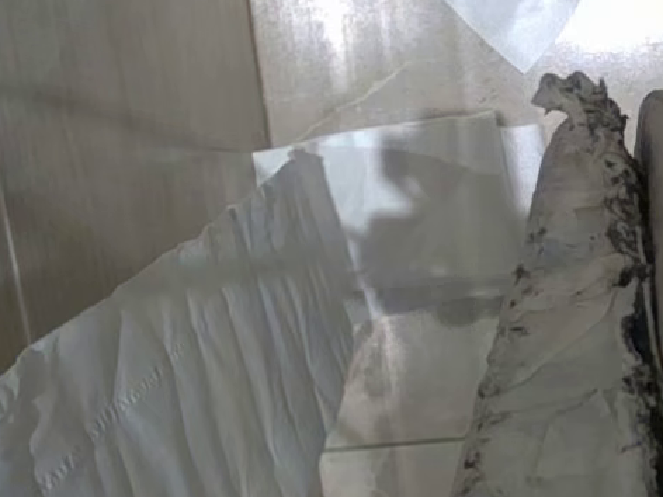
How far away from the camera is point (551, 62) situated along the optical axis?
0.565 metres

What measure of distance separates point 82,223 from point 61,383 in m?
0.207

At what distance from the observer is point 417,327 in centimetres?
62.7

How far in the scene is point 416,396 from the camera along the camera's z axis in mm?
641

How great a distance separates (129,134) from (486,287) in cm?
26.5

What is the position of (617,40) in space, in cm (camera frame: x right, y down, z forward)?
(18.2, -13.3, 55.3)

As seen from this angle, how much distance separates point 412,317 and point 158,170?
226 mm

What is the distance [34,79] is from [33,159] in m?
0.031

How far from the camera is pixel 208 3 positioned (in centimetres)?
54.0

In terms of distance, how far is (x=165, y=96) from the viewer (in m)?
0.478

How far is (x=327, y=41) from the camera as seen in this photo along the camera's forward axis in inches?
23.37

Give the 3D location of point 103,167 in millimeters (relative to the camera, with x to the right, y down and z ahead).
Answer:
(-92, -35, 416)

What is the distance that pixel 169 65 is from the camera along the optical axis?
1.585 ft

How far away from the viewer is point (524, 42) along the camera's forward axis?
566 mm

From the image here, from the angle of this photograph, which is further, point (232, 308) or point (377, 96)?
point (377, 96)

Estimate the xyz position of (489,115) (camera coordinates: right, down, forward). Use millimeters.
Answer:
(102, -85, 576)

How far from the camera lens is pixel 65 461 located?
19.7 cm

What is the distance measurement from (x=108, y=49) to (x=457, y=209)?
0.818ft

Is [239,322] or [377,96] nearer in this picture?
[239,322]

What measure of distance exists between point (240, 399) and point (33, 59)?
6.40 inches
